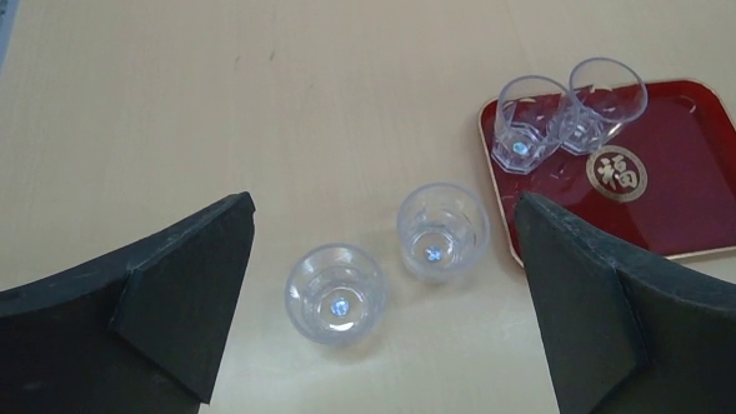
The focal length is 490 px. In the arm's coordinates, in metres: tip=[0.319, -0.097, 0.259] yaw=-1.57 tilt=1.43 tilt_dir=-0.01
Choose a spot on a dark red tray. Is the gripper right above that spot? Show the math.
Dark red tray: at (676, 186)
Spot straight below the gripper: (379, 343)
Error right in the picture ≈ 0.261 m
Error up in the picture ≈ 0.129 m
Picture right, in the arm's axes = (cos(yaw), sin(yaw)) = (cos(-1.57), sin(-1.57)) = (0.001, -1.000)
Picture up, in the arm's axes = (-sin(yaw), cos(yaw)) = (1.000, 0.001)
Move = error right × picture right + error up × picture up = 0.261 × (0.001, -1.000) + 0.129 × (1.000, 0.001) = (0.129, -0.261) m
Target = tip + move = (0.319, -0.097) + (0.129, -0.261) = (0.448, -0.358) m
Distance to move = √(0.129² + (-0.261)²) = 0.291 m
Lined up (within 0.02 m)? 0.291 ≥ 0.02, so no
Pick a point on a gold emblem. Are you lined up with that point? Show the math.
Gold emblem: at (615, 170)
Spot straight below the gripper: (379, 343)
Error right in the picture ≈ 0.207 m
Error up in the picture ≈ 0.144 m
Picture right, in the arm's axes = (cos(yaw), sin(yaw)) = (cos(-1.57), sin(-1.57)) = (0.001, -1.000)
Picture up, in the arm's axes = (-sin(yaw), cos(yaw)) = (1.000, 0.001)
Move = error right × picture right + error up × picture up = 0.207 × (0.001, -1.000) + 0.144 × (1.000, 0.001) = (0.144, -0.207) m
Target = tip + move = (0.319, -0.097) + (0.144, -0.207) = (0.463, -0.304) m
Distance to move = √(0.144² + (-0.207)²) = 0.252 m
Lined up (within 0.02 m)? 0.252 ≥ 0.02, so no
